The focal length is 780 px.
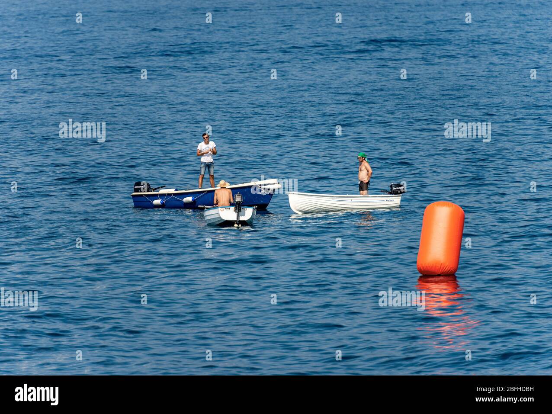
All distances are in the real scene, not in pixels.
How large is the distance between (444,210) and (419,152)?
25.4 meters

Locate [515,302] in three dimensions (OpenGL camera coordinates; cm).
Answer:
(763, -305, -2495)

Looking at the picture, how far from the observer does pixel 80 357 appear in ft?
69.9

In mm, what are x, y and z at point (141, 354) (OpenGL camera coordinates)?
(-3697, -4059, -21414)

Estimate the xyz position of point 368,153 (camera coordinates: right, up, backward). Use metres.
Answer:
(5.95, 3.46, -50.36)

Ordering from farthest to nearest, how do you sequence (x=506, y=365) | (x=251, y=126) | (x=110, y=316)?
(x=251, y=126), (x=110, y=316), (x=506, y=365)

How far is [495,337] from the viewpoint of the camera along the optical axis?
864 inches

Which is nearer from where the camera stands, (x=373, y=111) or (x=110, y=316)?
(x=110, y=316)

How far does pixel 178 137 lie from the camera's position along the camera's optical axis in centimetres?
5630

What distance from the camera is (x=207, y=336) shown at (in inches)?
892

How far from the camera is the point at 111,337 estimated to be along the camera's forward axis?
22.8 meters

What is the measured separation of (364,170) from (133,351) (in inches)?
707

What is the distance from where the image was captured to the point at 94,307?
25.5 meters

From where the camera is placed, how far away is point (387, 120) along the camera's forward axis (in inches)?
2309

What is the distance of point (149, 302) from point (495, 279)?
11993 mm

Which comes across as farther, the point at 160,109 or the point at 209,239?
the point at 160,109

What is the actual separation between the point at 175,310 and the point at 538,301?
1163 centimetres

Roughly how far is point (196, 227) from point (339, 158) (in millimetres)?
16856

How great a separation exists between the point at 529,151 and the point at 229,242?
81.9ft

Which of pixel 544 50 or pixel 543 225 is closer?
pixel 543 225

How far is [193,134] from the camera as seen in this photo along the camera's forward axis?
5714cm

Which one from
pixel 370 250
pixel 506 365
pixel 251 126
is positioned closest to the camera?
pixel 506 365

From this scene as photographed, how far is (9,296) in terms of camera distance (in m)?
26.7
